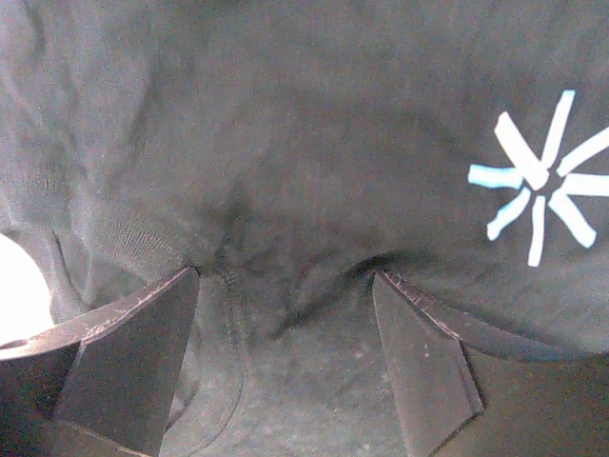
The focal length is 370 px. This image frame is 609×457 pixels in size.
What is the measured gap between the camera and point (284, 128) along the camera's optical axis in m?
0.129

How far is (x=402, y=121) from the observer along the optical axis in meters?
0.126

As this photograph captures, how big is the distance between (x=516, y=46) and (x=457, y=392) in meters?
0.104

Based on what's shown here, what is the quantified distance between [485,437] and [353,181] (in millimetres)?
88

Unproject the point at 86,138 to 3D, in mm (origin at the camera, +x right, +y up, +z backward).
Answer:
(-83, 37, -142)

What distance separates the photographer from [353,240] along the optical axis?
140 mm

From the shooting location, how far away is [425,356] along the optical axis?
9.2 cm

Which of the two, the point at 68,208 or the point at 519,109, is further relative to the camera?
the point at 68,208

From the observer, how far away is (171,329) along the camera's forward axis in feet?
0.393

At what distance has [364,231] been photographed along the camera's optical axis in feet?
0.449

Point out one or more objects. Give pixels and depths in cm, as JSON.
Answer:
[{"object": "ribbed collar", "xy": [124, 243], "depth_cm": 15.2}]

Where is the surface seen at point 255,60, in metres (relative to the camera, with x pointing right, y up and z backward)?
(-0.015, 0.058, -0.123)

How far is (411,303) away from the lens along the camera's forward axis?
0.346 ft

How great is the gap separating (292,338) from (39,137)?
0.133 meters

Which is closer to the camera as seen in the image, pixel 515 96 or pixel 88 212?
pixel 515 96

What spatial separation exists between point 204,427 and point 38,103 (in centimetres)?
16.5

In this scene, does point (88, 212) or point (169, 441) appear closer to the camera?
point (88, 212)

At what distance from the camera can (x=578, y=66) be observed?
0.368 ft
